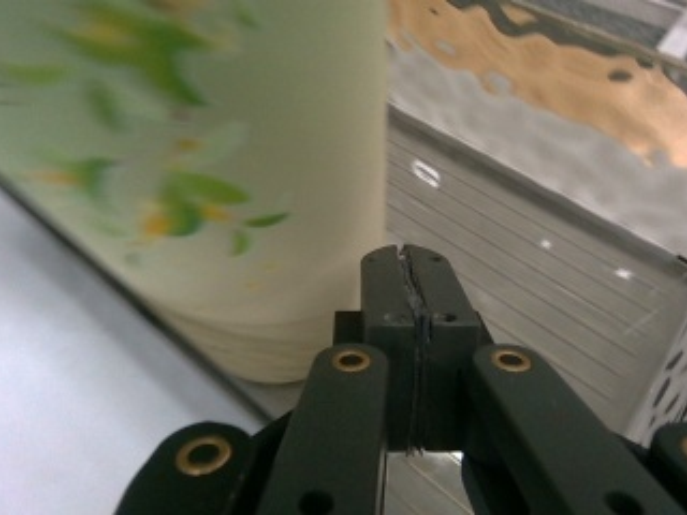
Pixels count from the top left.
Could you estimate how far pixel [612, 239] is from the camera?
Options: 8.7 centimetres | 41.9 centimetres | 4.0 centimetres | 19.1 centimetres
19.1 centimetres
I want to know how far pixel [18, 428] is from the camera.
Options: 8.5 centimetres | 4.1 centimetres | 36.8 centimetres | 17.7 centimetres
17.7 centimetres
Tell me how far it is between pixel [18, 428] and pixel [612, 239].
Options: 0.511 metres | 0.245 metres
0.245 metres
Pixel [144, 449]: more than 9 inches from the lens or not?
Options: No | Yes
No
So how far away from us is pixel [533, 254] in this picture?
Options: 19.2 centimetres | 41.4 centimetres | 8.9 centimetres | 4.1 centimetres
19.2 centimetres
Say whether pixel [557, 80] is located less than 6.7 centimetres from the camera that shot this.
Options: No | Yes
No
